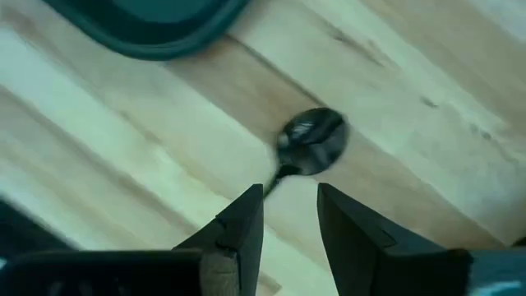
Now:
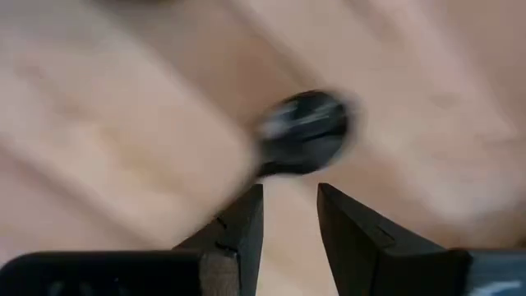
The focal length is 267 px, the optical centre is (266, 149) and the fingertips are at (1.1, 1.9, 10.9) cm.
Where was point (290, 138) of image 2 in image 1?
[297, 147]
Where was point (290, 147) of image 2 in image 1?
[301, 153]
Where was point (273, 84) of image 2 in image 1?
[285, 106]
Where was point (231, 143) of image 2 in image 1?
[258, 154]
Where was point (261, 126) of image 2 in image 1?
[279, 139]
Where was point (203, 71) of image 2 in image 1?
[236, 103]
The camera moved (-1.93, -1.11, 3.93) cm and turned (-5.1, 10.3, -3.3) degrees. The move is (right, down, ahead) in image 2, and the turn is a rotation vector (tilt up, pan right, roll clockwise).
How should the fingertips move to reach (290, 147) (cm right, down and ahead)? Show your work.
In image 1: (301, 153)
Lens distortion: small
Corrected for the turn = (301, 153) rotated by (5.1, -10.3, 3.3) degrees = (253, 130)
Parallax in x = 253 - 290 = -37 px
Pixels from centre = 253 - 266 = -13 px
Depth = (focal length * move right - pixels from centre * move ahead) / parallax = (267 * (-1.93) - (-13) * 3.93) / (-37) = (-515.31 - (-51.09)) / (-37) = -464.22 / (-37) = 12.5 cm
Right of the camera = (x - centre x) * depth / focal length = (290 - 266) * 12.5 / 267 = 1.1 cm
Down from the camera = (y - centre y) * depth / focal length = (147 - 149) * 12.5 / 267 = -0.1 cm
Offset = (right, down, depth) - fingertips = (1.1, -0.1, 12.5) - (1.1, 1.9, 10.9) = (0.0, -2.0, 1.6) cm
Between the fingers? no
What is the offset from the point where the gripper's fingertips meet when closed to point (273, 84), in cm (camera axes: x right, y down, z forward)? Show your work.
In image 1: (285, 106)
Lens distortion: small
Corrected for the turn = (285, 106) rotated by (5.1, -10.3, 3.3) degrees = (240, 81)
Parallax in x = 240 - 273 = -33 px
Pixels from centre = 240 - 266 = -26 px
Depth = (focal length * move right - pixels from centre * move ahead) / parallax = (267 * (-1.93) - (-26) * 3.93) / (-33) = (-515.31 - (-102.18)) / (-33) = -413.13 / (-33) = 12.5 cm
Right of the camera = (x - centre x) * depth / focal length = (273 - 266) * 12.5 / 267 = 0.3 cm
Down from the camera = (y - centre y) * depth / focal length = (84 - 149) * 12.5 / 267 = -3.0 cm
Offset = (right, down, depth) - fingertips = (0.3, -3.0, 12.5) - (1.1, 1.9, 10.9) = (-0.8, -4.9, 1.6) cm
Between the fingers? no
